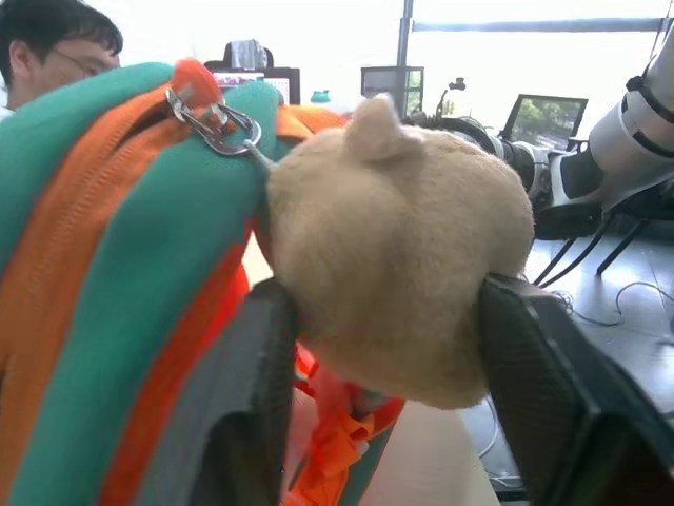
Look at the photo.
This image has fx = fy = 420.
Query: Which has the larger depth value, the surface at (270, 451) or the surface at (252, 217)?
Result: surface at (252, 217)
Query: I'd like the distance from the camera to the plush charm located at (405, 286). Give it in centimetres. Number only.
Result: 8.9
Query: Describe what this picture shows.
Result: A gripper's two dark fingers are around a tan plush charm clipped to a green and orange fabric item, with a person and a robot arm in a bright room behind.
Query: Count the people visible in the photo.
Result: There is one person in view.
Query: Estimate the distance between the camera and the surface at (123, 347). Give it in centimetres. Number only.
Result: 8.3
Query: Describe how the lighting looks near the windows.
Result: It is very bright and washed out there.
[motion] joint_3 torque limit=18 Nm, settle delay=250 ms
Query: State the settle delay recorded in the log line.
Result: The settle delay is 250 ms.
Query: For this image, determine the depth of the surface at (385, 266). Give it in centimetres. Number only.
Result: 8.9
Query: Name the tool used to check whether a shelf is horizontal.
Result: A spirit level
